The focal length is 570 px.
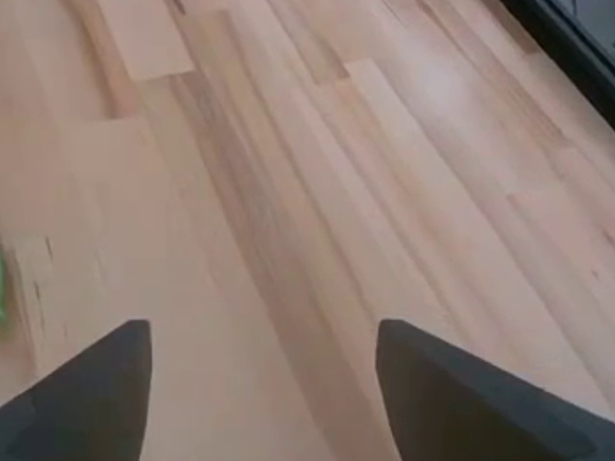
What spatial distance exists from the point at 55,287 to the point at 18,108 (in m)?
0.12

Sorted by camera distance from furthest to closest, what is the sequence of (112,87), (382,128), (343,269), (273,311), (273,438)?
(382,128) > (112,87) > (343,269) > (273,311) > (273,438)

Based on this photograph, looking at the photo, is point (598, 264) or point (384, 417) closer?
point (384, 417)

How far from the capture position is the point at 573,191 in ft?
1.23

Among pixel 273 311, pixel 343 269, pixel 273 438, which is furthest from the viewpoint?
pixel 343 269

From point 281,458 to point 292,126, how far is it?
0.19m

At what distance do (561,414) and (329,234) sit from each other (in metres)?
0.24

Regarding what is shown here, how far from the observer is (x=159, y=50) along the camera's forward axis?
1.163ft

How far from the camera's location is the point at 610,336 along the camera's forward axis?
12.82 inches

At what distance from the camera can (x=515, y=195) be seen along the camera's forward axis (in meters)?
0.36

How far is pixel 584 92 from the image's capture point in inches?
16.73

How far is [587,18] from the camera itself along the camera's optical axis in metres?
2.03

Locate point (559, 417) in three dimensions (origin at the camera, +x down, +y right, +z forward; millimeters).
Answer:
(22, 29, 72)

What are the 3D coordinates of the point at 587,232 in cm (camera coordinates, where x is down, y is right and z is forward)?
(0.1, 15.9, 36.0)

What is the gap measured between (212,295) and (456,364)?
0.661 feet

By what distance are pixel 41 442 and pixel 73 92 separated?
0.30 m

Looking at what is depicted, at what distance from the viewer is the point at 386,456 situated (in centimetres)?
26.0

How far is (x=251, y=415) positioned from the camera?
253 millimetres

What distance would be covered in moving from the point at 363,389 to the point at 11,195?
0.20m

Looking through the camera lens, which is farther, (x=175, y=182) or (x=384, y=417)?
(x=175, y=182)

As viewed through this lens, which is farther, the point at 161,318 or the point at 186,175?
the point at 186,175

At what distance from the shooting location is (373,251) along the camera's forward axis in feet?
1.03

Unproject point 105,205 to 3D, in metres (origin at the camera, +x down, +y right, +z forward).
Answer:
(-0.013, -0.106, 0.288)
